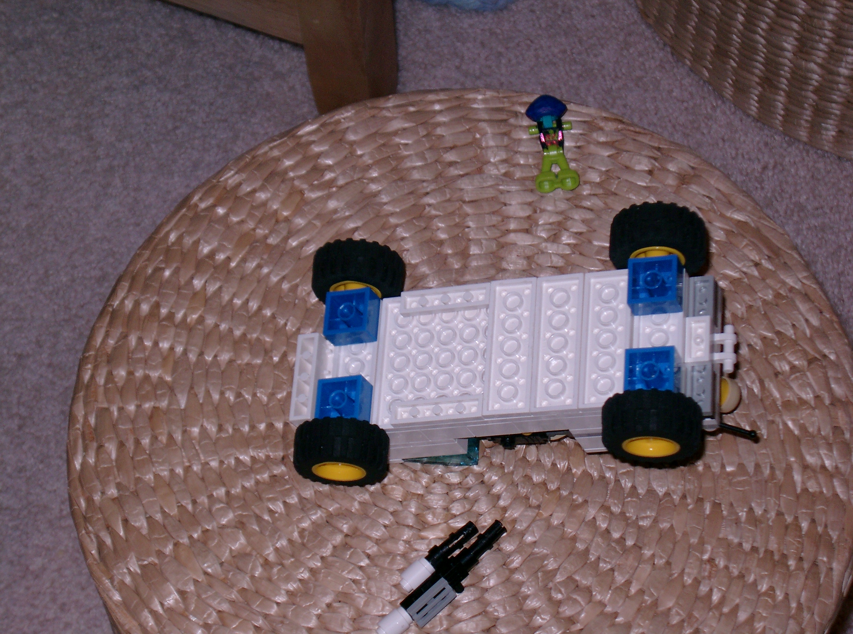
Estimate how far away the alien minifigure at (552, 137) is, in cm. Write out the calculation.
Edges: (545, 95), (558, 188)
Physical size ~ 3.4 cm
Size in pixels = sqrt((558 - 545)**2 + (188 - 95)**2) = 94 px
Focal length ~ 2430 px
Depth = focal length * physical size / size in pixels = 2430 * 3.4 / 94 = 87.9 cm
